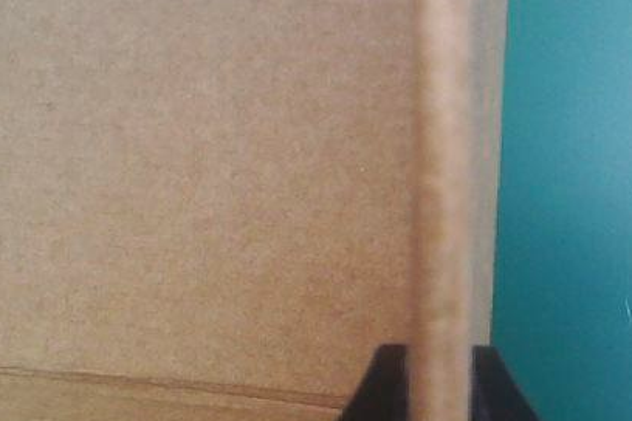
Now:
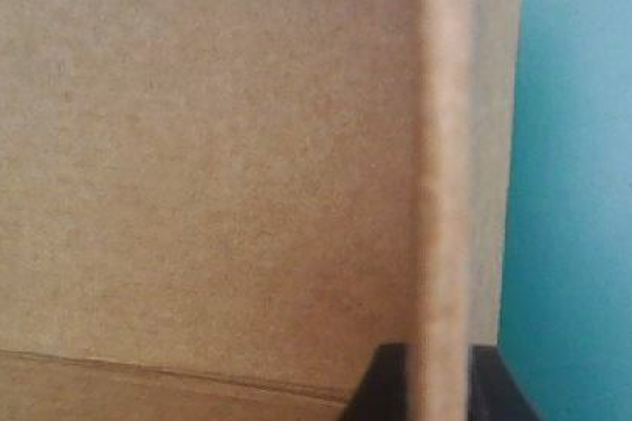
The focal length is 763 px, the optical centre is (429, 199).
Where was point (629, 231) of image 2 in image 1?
[604, 237]
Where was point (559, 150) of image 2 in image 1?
[560, 176]
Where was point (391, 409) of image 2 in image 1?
on the gripper
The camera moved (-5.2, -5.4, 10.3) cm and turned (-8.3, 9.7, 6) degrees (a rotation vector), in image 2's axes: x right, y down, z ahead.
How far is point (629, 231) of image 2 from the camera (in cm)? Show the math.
In image 1: (604, 237)
Lens distortion: small
With the camera's turn undone = (604, 237) rotated by (8.3, -9.7, -6) degrees = (470, 115)
Parallax in x = 470 − 629 = -159 px
Pixels from centre = 470 − 429 = 41 px
Depth = (focal length × move right − pixels from centre × move ahead) ÷ parallax = (763 × (-5.2) − 41 × 10.3) ÷ (-159) = (-3967.6 − 422.3) ÷ (-159) = -4389.9 ÷ (-159) = 27.6 cm
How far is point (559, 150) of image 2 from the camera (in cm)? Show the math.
In image 1: (560, 176)
Lens distortion: small
With the camera's turn undone = (560, 176) rotated by (8.3, -9.7, -6) degrees = (422, 58)
Parallax in x = 422 − 559 = -137 px
Pixels from centre = 422 − 429 = -7 px
Depth = (focal length × move right − pixels from centre × move ahead) ÷ parallax = (763 × (-5.2) − (-7) × 10.3) ÷ (-137) = (-3967.6 − (-72.1)) ÷ (-137) = -3895.5 ÷ (-137) = 28.4 cm
